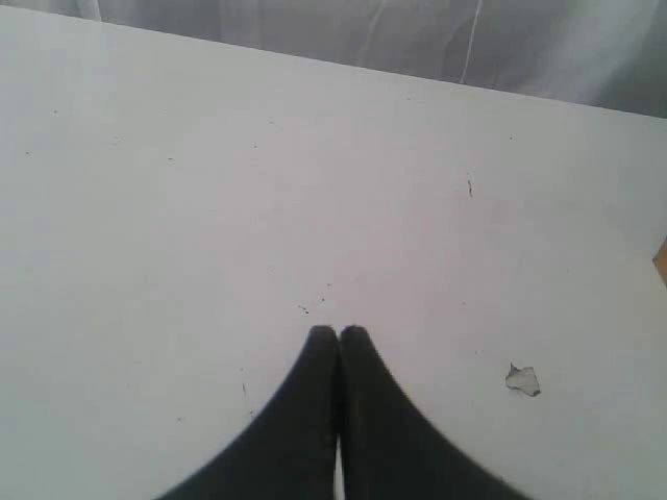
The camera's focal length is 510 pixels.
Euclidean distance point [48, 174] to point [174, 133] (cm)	11.7
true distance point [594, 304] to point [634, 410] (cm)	8.7
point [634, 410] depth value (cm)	29.8
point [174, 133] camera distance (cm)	48.5
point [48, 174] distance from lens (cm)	40.7
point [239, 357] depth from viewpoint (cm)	29.0
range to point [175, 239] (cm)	36.4
